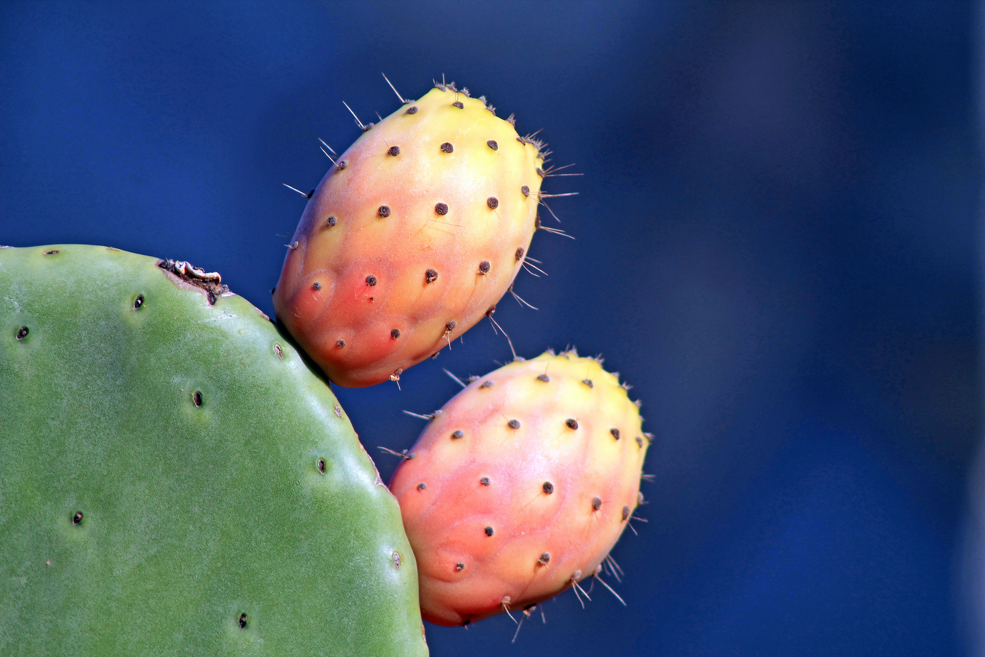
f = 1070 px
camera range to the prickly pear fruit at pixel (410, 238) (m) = 0.243
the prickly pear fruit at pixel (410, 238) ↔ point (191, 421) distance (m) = 0.063
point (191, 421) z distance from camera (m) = 0.234
